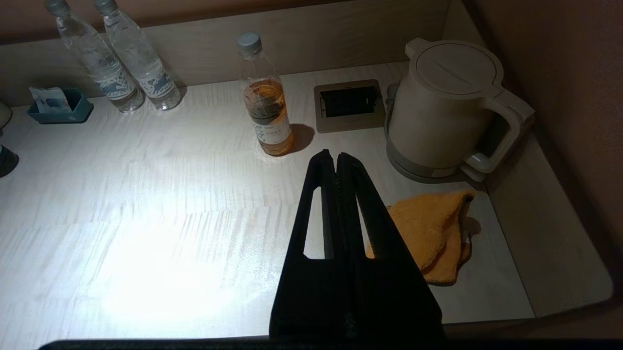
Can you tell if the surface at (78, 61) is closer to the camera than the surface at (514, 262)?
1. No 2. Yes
1.
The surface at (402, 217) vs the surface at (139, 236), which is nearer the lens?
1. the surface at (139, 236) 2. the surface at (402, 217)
2.
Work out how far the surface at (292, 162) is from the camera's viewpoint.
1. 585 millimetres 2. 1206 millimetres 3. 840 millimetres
1.
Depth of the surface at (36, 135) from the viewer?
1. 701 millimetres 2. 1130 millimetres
1.
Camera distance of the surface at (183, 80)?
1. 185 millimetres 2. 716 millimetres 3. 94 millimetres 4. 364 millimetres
2.
